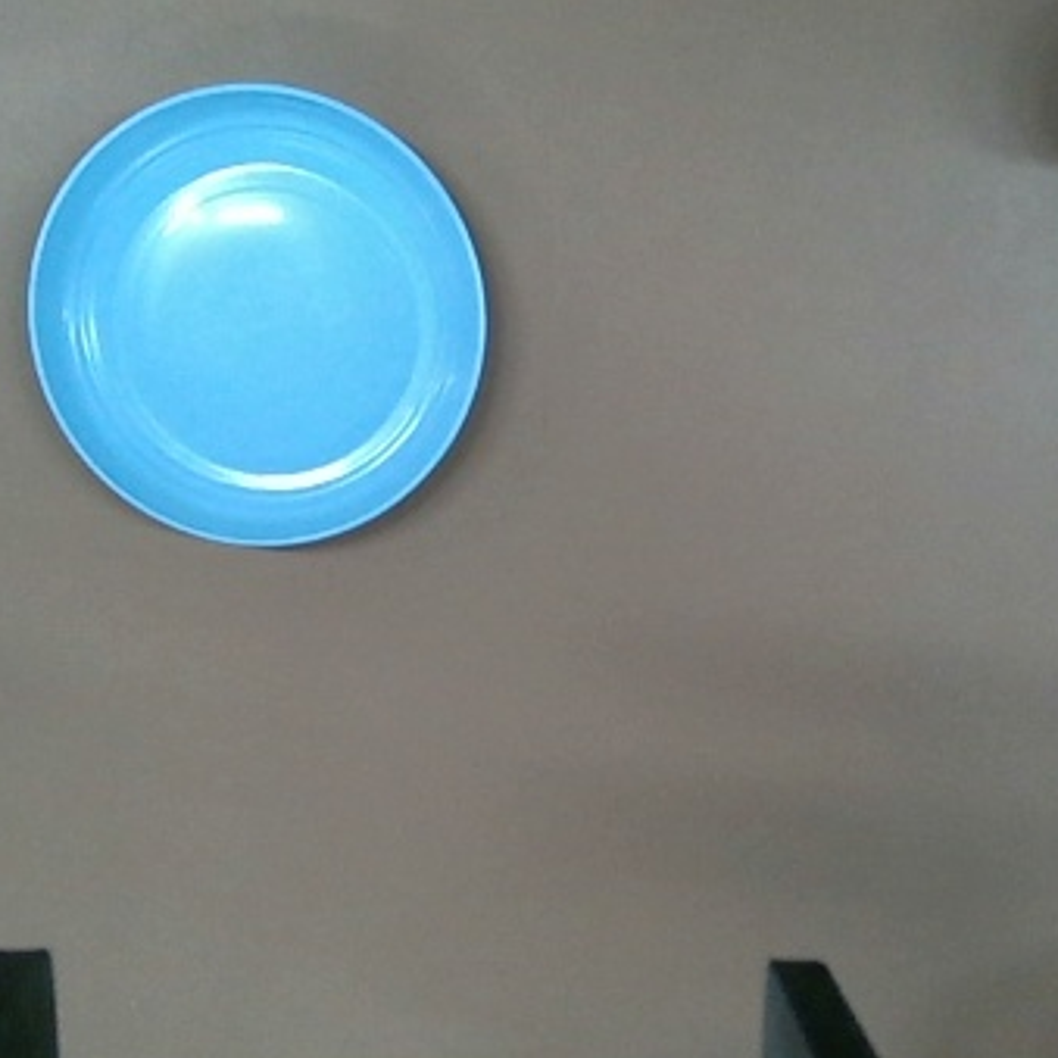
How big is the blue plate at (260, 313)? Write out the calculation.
Physical size ≈ 20.3 cm
Edges: (26, 316), (488, 316)
Size in pixels = 488 - 26 = 462 px
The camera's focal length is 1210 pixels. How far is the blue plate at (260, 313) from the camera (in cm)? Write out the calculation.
Distance from the camera = focal length · physical size / size in pixels = 1210 · 20.3 / 462 = 53.2 cm
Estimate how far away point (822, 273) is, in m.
0.55
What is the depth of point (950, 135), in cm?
53.7
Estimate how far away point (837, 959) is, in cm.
61.3
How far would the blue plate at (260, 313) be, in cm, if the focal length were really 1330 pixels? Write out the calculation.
Distance from the camera = focal length · physical size / size in pixels = 1330 · 20.3 / 462 = 58.4 cm
